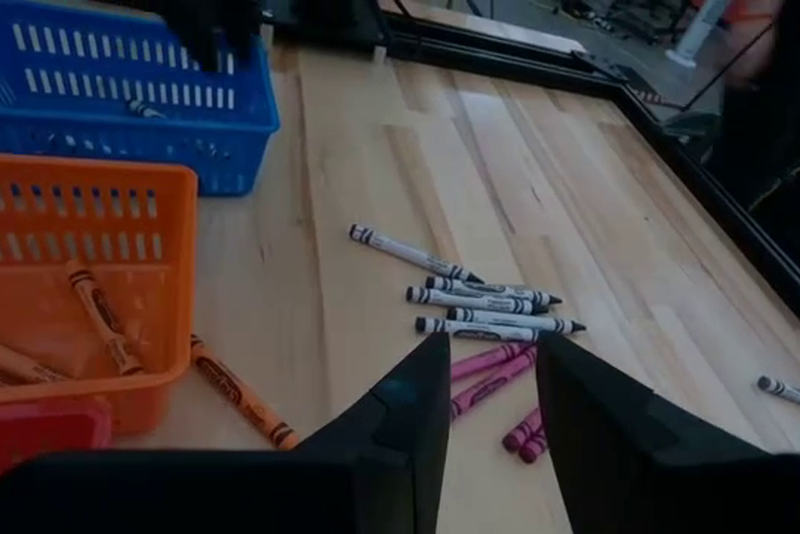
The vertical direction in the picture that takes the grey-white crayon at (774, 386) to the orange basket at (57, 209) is up.
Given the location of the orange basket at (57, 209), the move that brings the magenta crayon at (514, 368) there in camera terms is 21.1 cm left, 8.1 cm up and 5.5 cm back.
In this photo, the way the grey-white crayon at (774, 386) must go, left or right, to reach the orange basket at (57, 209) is left.
